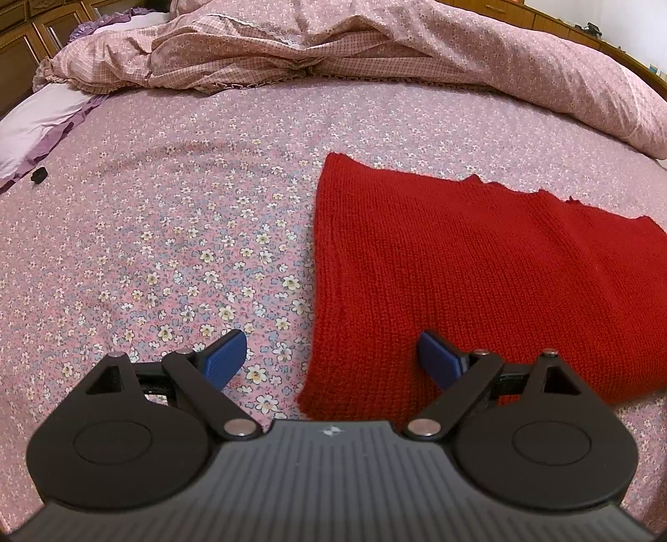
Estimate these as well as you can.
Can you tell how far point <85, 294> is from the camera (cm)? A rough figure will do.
20 cm
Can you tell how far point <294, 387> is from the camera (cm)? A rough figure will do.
17 cm
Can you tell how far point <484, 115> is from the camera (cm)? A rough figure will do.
43 cm
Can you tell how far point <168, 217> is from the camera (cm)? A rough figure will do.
26 cm
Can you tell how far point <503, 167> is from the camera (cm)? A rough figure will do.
34 cm
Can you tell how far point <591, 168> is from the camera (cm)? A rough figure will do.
37 cm
